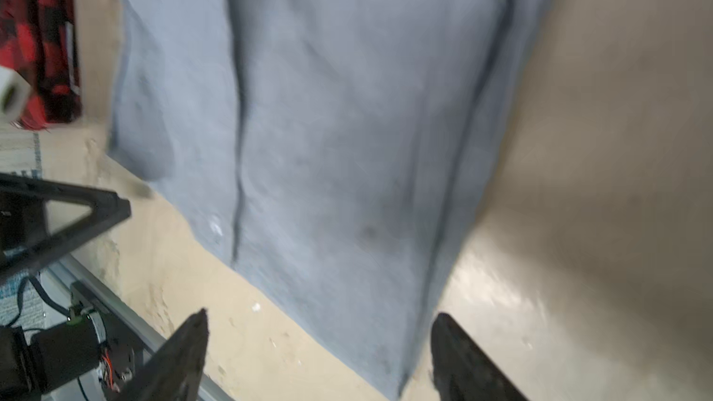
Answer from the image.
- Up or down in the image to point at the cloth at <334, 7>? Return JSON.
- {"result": "up"}
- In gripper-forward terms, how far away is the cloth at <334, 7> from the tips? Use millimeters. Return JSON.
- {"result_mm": 73}
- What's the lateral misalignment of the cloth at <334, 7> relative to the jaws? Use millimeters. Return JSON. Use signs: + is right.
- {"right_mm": 8}
